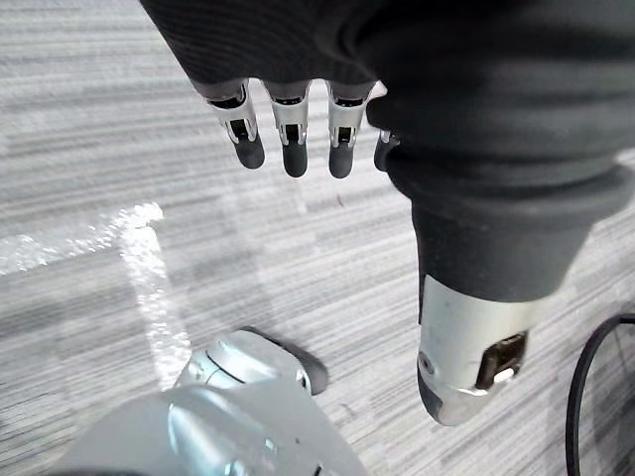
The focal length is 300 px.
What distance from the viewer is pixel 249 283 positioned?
527 mm

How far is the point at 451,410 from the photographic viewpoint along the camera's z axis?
94 mm

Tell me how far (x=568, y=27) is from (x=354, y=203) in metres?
0.574

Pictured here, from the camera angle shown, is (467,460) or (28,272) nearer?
(28,272)

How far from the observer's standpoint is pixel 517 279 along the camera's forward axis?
0.064m

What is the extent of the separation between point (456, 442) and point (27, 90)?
1041 millimetres

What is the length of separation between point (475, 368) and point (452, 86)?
0.229ft

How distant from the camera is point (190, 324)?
19.35 inches

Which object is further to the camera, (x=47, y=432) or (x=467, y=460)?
(x=467, y=460)

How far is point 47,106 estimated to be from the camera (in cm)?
46.2

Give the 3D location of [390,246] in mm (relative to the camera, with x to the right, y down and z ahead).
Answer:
(136, -2, 630)

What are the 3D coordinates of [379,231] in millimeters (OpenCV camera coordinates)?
(112, -33, 624)

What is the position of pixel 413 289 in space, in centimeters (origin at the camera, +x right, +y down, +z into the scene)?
(18.7, 9.0, 64.1)

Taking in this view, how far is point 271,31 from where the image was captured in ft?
0.221

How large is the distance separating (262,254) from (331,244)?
0.136 m

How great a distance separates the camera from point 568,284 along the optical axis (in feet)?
2.855

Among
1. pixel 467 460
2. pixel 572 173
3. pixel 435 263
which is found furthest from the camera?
pixel 467 460

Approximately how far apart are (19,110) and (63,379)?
41.0cm

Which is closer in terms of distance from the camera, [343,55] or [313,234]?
[343,55]

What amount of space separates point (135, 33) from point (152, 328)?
1.651 feet

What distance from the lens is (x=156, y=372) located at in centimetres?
47.5

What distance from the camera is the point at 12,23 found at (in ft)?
1.505

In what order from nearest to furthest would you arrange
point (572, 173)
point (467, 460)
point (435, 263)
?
point (572, 173) < point (435, 263) < point (467, 460)
